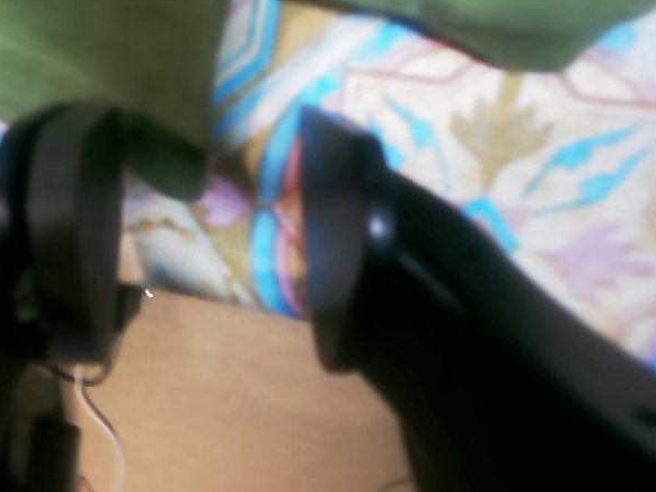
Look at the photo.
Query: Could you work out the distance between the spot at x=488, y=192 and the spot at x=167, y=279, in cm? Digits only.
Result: 7.0
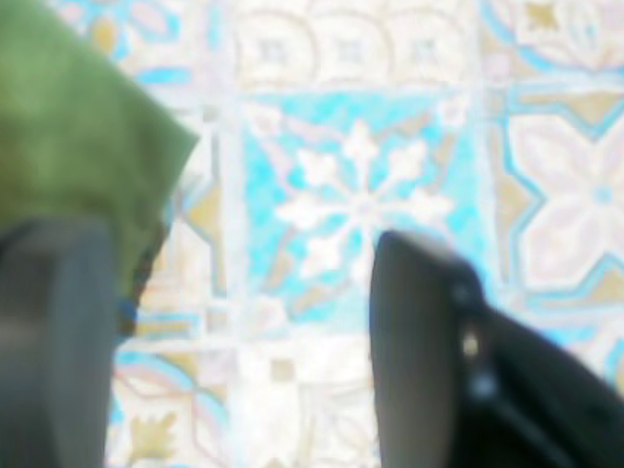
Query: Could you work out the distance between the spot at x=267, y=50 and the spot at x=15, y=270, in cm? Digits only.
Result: 22.5
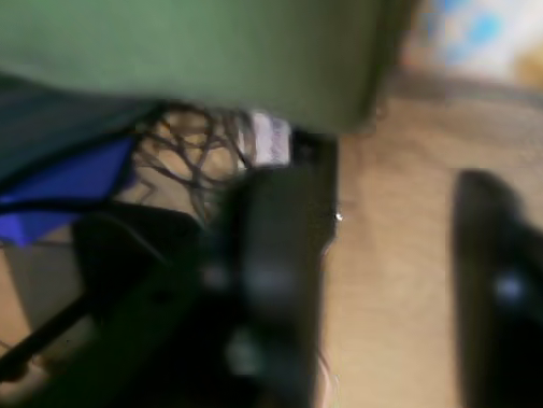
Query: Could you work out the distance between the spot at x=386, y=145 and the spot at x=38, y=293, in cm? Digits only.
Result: 92.6
